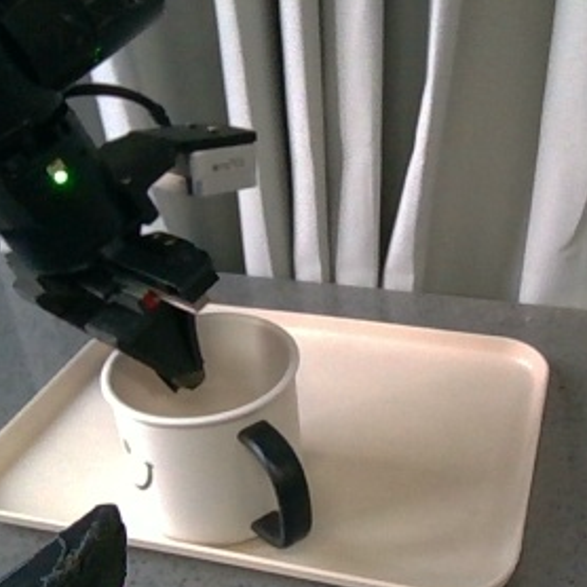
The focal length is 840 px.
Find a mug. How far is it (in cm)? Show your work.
Location: (210, 450)
Edge pixels: (121, 439), (297, 425)
Span in pixels = √((297 − 121)² + (439 − 425)²) = 177 px
Physical span ≈ 8.3 cm
Distance from the camera = focal length × physical span ÷ span in pixels = 840 × 8.3 ÷ 177 = 39.4 cm
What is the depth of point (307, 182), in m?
0.61
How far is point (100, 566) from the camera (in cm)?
9.1
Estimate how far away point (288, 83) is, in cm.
57.5
